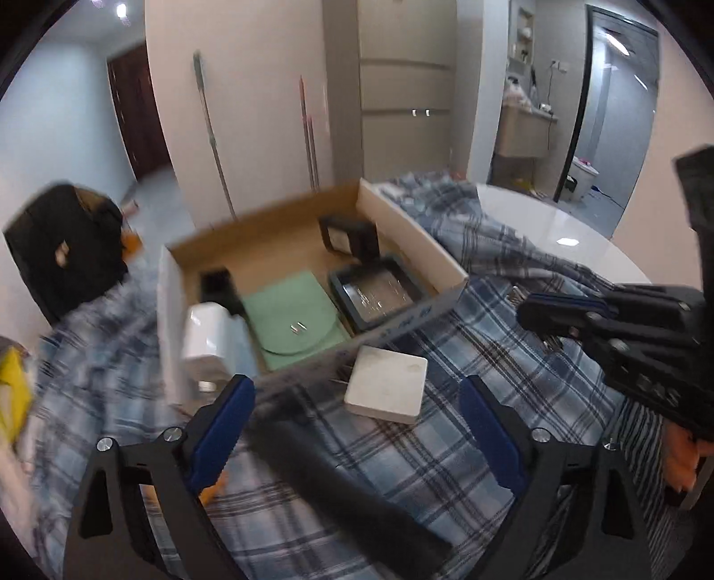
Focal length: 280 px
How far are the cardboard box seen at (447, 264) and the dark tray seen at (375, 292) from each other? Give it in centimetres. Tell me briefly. ~6.8 centimetres
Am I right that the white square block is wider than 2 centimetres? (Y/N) Y
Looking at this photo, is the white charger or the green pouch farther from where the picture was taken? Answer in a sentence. The more distant is the green pouch.
